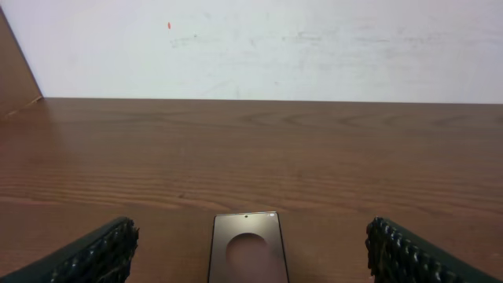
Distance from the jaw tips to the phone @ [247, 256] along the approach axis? Estimated 11.4 cm.
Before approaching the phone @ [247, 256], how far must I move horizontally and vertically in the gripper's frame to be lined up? Shift 0.6 cm to the left and 15.1 cm down.
